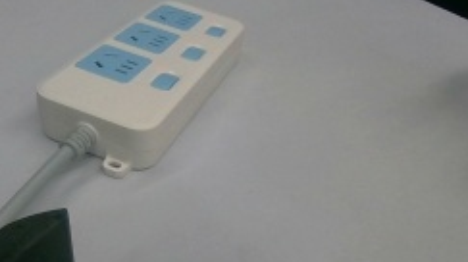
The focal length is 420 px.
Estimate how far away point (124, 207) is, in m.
0.212
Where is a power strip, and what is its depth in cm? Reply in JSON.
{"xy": [131, 89], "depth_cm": 23.6}
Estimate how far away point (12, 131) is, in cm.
23.5
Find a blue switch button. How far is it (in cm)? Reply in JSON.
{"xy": [162, 83], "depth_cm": 24.5}
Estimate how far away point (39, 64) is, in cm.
28.6
